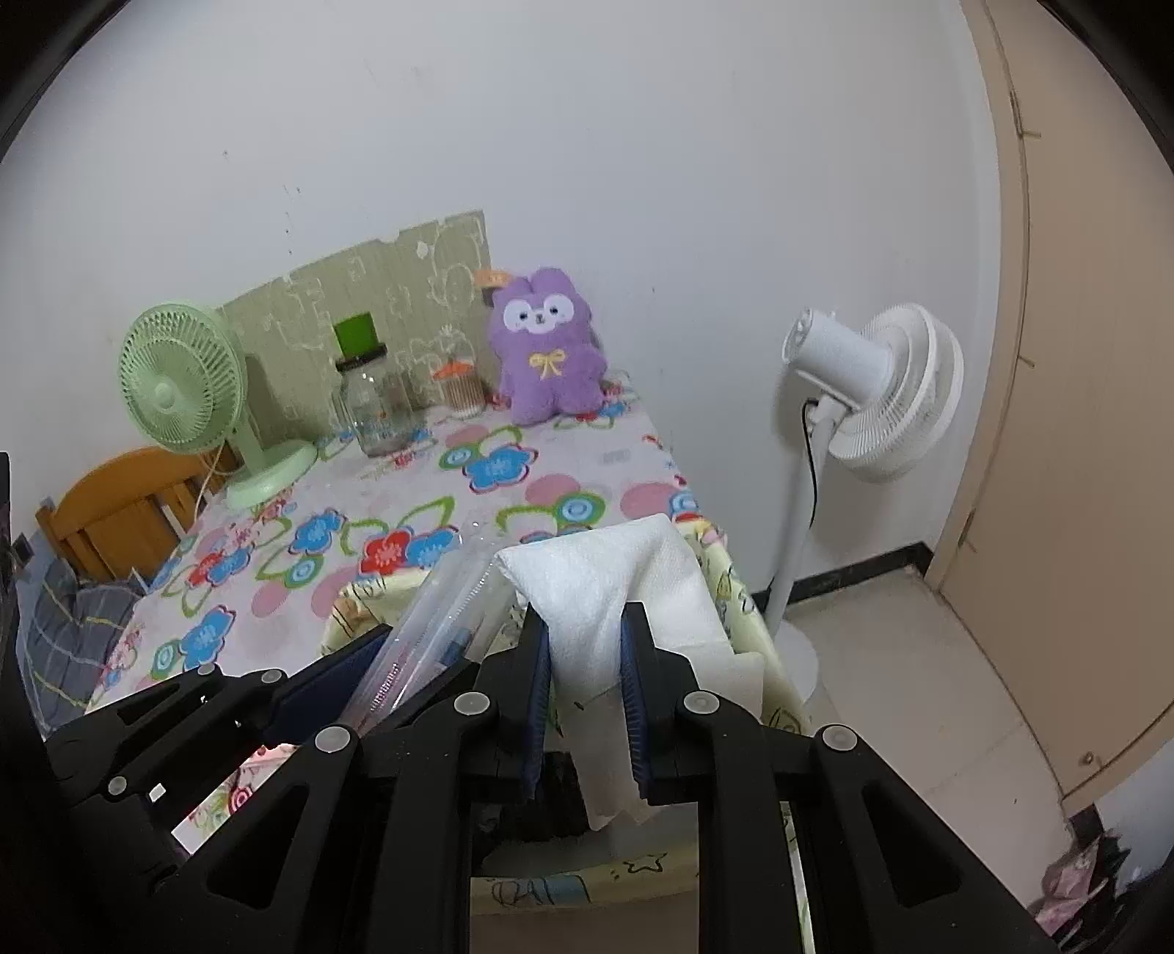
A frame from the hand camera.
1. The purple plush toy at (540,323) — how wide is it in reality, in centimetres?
12.4 cm
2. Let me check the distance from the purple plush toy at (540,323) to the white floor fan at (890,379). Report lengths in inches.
roughly 19.5 in
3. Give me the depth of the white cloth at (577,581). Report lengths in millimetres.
About 115 mm.
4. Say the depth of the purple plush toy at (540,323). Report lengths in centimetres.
Roughly 54.3 cm.
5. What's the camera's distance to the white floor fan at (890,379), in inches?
Maybe 20.4 in.
